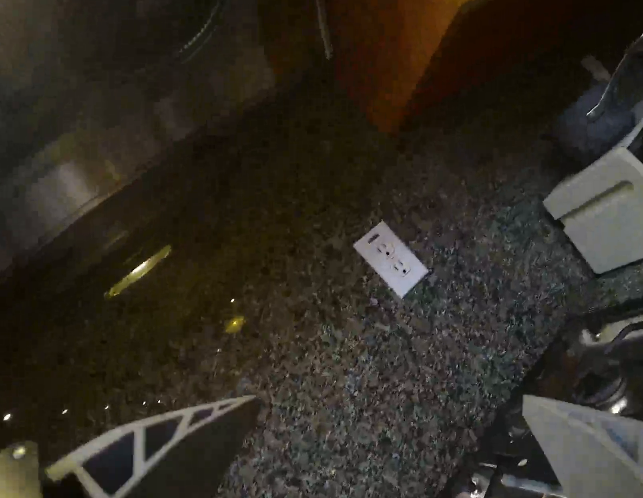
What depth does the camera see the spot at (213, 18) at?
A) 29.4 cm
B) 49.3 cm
B)

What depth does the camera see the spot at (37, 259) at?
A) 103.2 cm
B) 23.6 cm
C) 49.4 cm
C)

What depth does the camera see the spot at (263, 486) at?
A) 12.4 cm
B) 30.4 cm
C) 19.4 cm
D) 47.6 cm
D)

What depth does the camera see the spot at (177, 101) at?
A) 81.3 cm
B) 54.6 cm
B)

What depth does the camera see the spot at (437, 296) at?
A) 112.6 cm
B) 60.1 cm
B)

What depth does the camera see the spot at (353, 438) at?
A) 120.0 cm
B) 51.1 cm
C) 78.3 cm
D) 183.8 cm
B)

